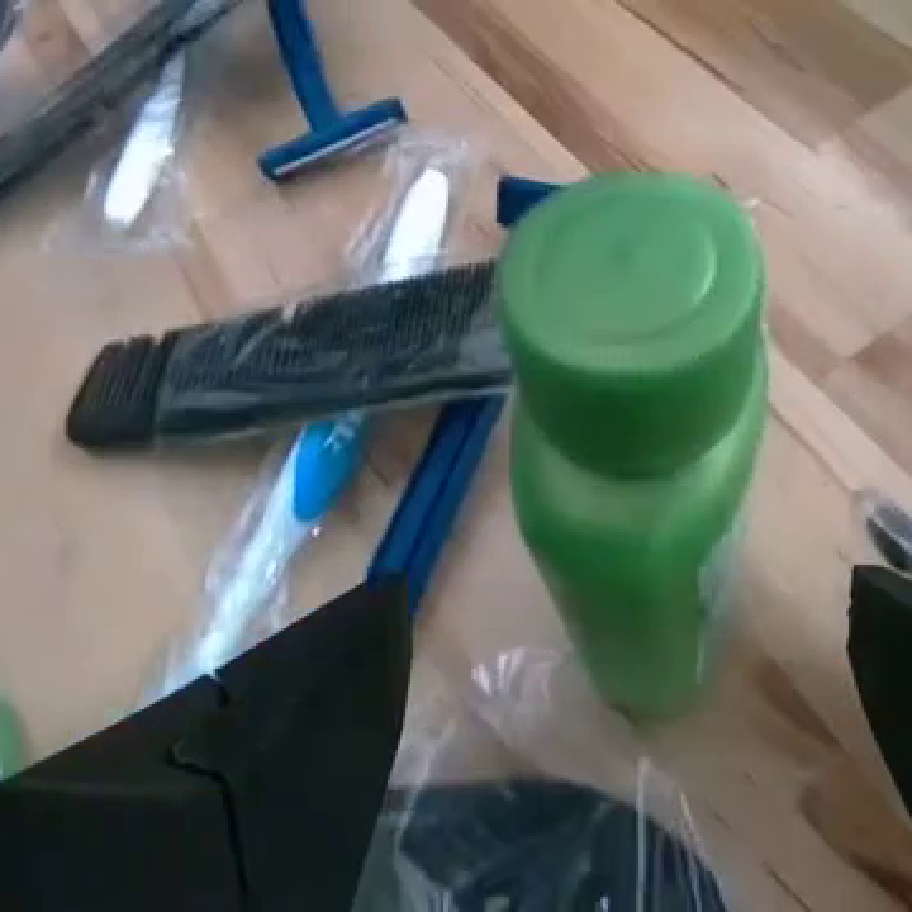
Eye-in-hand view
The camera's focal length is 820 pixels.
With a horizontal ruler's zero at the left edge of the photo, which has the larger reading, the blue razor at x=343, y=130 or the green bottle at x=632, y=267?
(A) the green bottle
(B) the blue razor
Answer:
(A)
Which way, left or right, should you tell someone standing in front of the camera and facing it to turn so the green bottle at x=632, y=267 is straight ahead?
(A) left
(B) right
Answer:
(A)
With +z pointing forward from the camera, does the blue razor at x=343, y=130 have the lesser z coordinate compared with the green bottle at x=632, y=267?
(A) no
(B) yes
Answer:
(A)
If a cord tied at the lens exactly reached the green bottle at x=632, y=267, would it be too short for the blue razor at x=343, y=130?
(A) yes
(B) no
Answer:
(A)
